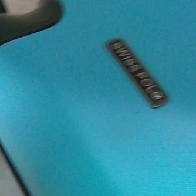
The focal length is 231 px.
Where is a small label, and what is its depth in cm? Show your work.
Location: (135, 73)
Endpoints: (112, 40), (162, 104)
Span in pixels = sqrt((162 - 112)**2 + (104 - 40)**2) = 81 px
Actual span ~ 5.6 cm
Distance from the camera = focal length * actual span / span in pixels = 231 * 5.6 / 81 = 16.0 cm
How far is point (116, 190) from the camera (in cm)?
12.3
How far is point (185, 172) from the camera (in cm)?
13.0
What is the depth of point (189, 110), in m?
0.147
